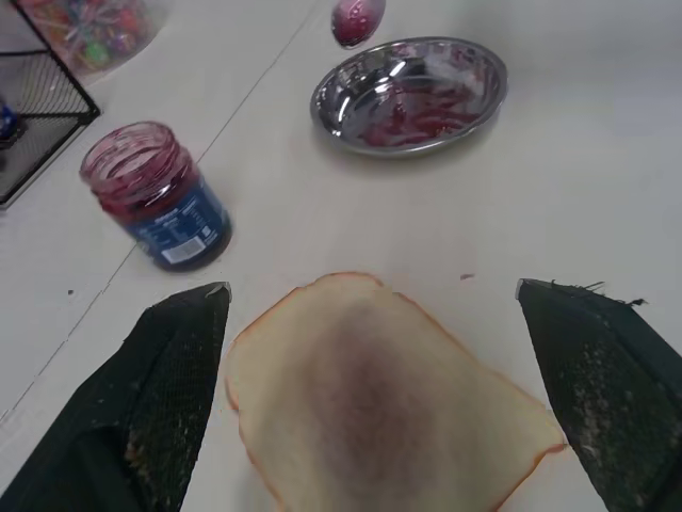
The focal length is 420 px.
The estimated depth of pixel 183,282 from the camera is 0.261 m.
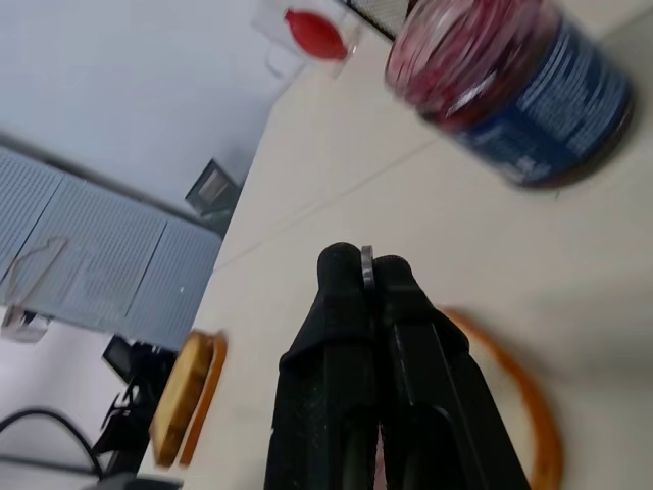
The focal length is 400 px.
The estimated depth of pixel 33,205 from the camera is 1.314 m.
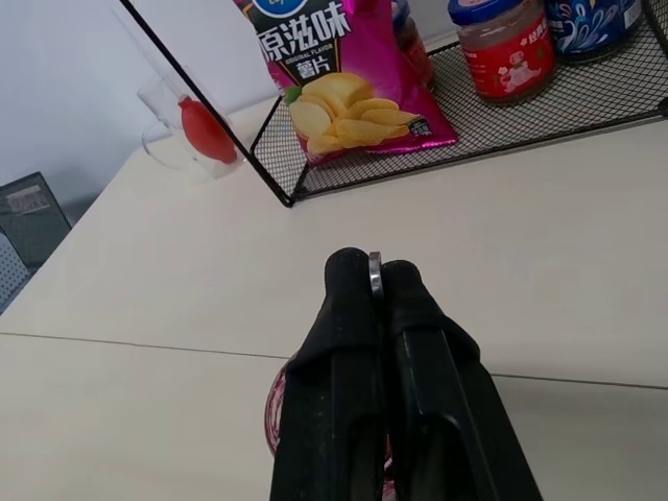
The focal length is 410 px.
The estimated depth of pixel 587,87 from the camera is 0.280 m.
